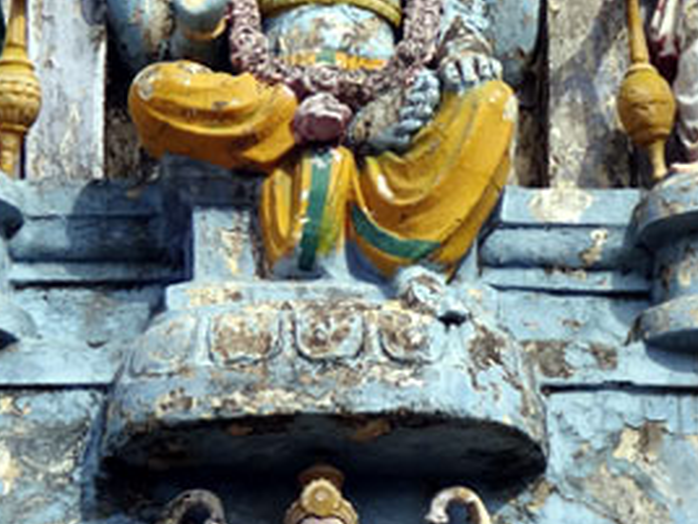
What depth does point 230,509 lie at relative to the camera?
1370 centimetres

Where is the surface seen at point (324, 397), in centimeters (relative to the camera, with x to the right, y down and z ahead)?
(-6, 36, 1329)

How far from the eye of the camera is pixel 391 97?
13.9 meters

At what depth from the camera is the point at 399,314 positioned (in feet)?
44.1

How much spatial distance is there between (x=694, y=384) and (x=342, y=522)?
3.64ft

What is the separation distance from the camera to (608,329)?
46.1 ft

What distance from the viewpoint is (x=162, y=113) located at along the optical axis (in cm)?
1369

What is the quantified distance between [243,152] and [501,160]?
0.70 m

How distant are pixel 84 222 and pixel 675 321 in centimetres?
166

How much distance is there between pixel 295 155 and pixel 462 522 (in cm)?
110

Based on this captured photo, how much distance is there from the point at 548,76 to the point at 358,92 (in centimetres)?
115

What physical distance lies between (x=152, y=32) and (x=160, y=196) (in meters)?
0.60

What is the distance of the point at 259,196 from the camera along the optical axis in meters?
13.8

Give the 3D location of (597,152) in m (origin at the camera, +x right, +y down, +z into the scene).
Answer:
(0.72, -0.32, 14.73)

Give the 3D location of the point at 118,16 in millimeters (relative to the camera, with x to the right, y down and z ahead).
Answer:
(-654, -695, 14372)

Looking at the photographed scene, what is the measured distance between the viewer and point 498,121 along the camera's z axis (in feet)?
45.1

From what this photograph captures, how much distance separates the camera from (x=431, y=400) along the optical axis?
13.3m

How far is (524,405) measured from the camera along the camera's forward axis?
13564 millimetres
